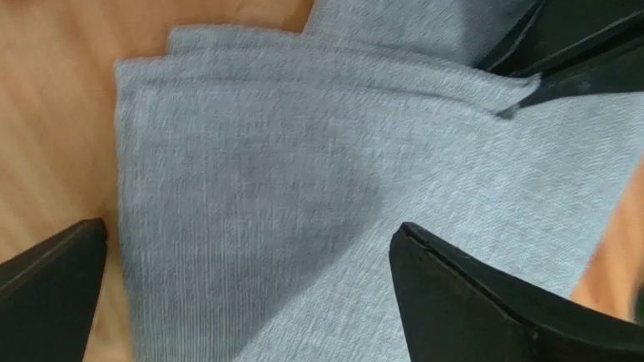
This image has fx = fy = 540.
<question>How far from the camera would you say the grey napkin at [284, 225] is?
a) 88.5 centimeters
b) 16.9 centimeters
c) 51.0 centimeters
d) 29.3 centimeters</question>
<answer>b) 16.9 centimeters</answer>
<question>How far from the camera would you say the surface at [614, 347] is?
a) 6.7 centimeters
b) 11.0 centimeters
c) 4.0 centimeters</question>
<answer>a) 6.7 centimeters</answer>
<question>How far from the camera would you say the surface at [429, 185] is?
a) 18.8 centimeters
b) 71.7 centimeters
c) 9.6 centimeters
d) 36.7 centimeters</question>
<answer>a) 18.8 centimeters</answer>
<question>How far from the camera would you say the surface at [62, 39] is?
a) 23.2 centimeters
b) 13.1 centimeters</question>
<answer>b) 13.1 centimeters</answer>
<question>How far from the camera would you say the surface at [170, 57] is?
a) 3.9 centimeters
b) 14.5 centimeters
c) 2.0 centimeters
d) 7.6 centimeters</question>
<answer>b) 14.5 centimeters</answer>
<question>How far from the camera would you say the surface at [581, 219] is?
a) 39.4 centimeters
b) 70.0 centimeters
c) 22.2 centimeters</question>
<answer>c) 22.2 centimeters</answer>
